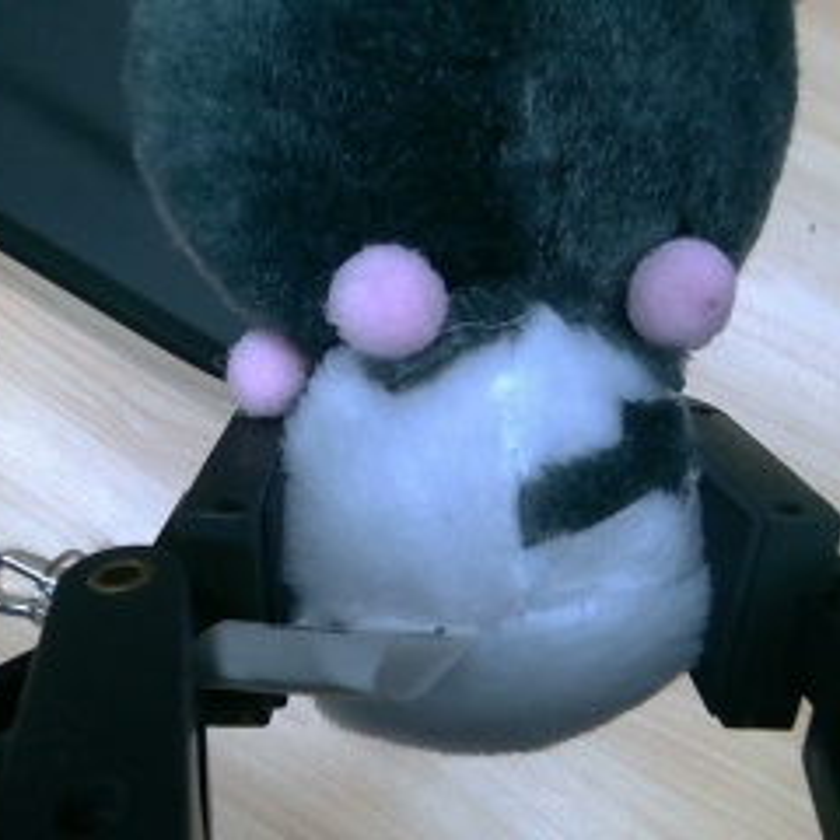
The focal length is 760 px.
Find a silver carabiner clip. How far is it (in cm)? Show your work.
Pixel: (26, 603)
Edges: (28, 551), (28, 614)
Apparent size = 614 - 551 = 63 px
Real size ~ 2.4 cm
Depth = focal length * real size / apparent size = 760 * 2.4 / 63 = 29.0 cm
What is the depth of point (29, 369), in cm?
29.5
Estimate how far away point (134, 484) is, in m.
0.29
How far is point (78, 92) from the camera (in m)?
0.29
